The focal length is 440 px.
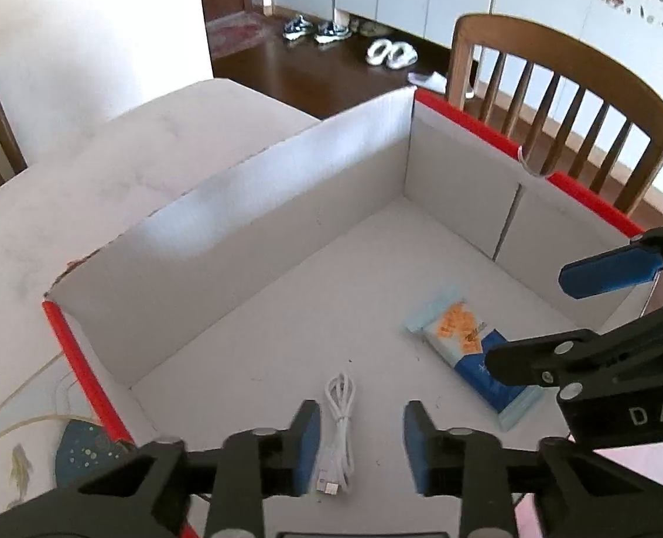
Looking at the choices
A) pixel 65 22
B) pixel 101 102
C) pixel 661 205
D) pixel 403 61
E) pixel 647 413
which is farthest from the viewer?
pixel 403 61

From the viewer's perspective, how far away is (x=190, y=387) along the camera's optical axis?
27.1cm

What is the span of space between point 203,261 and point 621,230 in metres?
0.255

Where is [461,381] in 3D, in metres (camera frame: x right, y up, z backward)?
(0.084, -0.073, -0.271)

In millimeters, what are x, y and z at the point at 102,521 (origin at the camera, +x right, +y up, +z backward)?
(-39, -40, -56)

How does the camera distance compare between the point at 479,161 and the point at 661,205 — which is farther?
the point at 661,205

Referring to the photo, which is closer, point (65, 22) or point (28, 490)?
point (28, 490)

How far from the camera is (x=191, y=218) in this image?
0.236m

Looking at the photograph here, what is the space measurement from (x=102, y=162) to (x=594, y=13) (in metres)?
1.715

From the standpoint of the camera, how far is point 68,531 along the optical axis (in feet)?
0.171

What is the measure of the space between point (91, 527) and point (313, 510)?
195mm

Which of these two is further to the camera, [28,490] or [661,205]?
[661,205]

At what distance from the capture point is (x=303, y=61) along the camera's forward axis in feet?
7.183

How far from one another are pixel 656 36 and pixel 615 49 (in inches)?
7.59

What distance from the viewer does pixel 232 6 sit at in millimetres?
2656

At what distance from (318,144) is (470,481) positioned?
0.235 meters

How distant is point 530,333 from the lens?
0.960ft

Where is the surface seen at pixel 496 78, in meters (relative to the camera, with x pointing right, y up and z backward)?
(0.310, 0.374, -0.750)

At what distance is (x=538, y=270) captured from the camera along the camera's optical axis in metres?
0.298

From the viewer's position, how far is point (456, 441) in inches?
3.75

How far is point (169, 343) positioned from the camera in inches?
10.93

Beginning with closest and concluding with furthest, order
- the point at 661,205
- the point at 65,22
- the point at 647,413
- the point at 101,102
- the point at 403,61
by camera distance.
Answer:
the point at 647,413
the point at 65,22
the point at 101,102
the point at 661,205
the point at 403,61

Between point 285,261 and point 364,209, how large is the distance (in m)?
0.080
